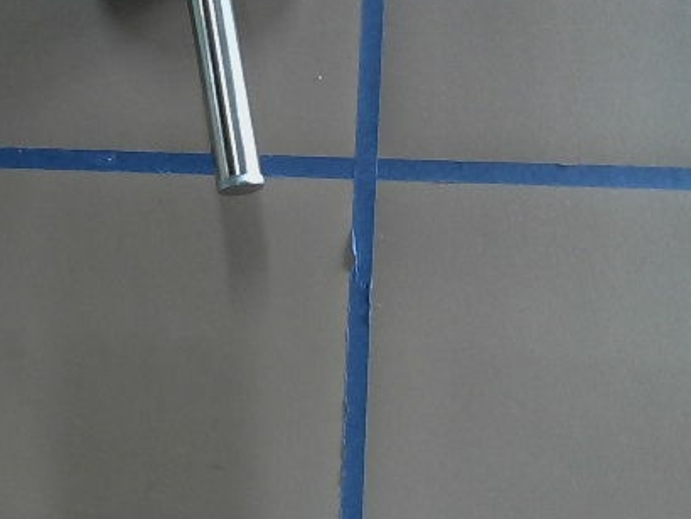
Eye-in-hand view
Report the depth value at the spot at <678, 206>.
Answer:
0.360 m
Report the depth value at the spot at <570, 172>.
Answer:
0.359 m
Report the depth value at the spot at <678, 145>.
Answer:
0.360 m
Report the depth value at the spot at <354, 204>.
Answer:
0.356 m
